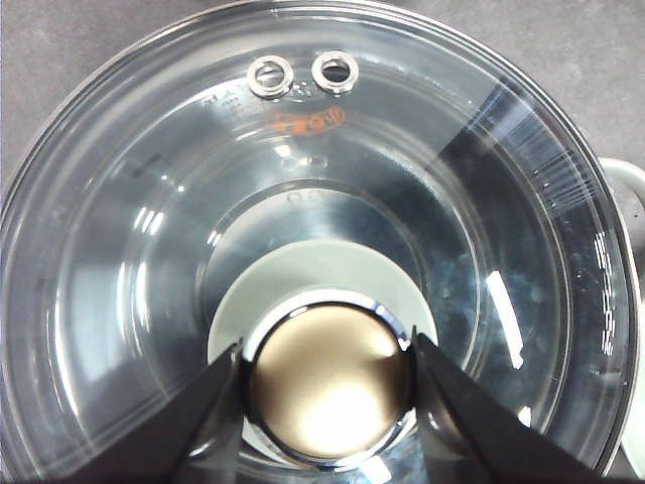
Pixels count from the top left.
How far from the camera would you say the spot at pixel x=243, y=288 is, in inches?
Roughly 5.2 in.

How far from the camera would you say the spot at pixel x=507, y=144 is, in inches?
Roughly 7.3 in.

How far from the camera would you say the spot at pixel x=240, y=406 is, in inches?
Roughly 4.1 in.

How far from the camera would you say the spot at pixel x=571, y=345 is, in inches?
Roughly 7.4 in.

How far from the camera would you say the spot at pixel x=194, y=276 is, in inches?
Roughly 10.3 in.

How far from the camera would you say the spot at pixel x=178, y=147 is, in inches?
Roughly 7.4 in.

